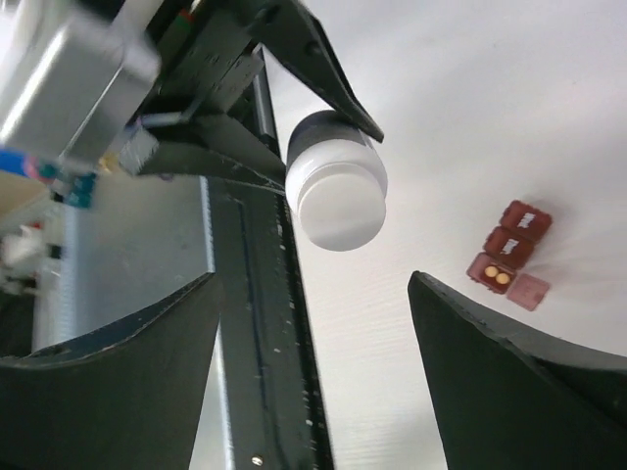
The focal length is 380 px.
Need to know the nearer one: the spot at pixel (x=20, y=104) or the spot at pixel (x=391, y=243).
Looks like the spot at pixel (x=20, y=104).
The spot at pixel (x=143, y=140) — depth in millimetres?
Somewhere near 150 millimeters.
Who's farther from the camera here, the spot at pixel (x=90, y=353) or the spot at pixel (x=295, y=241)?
I'd go with the spot at pixel (x=295, y=241).
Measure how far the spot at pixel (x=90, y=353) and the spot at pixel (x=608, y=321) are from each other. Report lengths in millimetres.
Approximately 390 millimeters.
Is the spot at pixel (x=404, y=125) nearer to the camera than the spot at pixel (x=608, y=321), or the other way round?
the spot at pixel (x=608, y=321)
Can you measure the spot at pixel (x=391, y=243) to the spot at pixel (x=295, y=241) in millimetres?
approx 130 millimeters
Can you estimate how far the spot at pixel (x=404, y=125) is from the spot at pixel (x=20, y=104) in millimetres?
It comes to 416 millimeters.
